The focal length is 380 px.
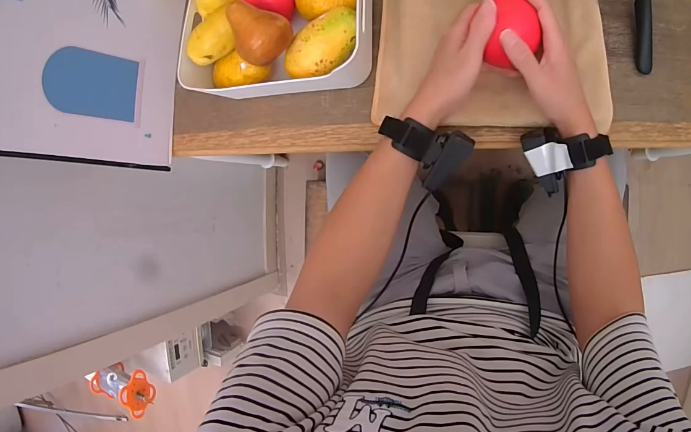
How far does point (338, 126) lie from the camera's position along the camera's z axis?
0.477 meters

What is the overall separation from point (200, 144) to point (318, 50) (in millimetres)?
248

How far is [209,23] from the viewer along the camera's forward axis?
16.06 inches

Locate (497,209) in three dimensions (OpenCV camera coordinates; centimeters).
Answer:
(43.1, -1.4, 102.6)

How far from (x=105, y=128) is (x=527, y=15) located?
1.772 ft

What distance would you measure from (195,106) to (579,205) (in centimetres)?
54.0

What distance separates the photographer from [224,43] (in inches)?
16.38

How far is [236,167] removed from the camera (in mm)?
1093

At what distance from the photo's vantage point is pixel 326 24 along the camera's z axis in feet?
1.283

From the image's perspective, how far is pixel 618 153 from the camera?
531mm

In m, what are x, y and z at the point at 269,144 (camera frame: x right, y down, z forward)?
(-0.105, -0.095, 0.504)

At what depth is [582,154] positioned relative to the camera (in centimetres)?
32.3

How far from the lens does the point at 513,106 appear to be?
38.4 cm

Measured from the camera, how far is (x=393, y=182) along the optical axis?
378 millimetres

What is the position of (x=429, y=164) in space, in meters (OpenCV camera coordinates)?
(0.089, -0.054, 0.396)
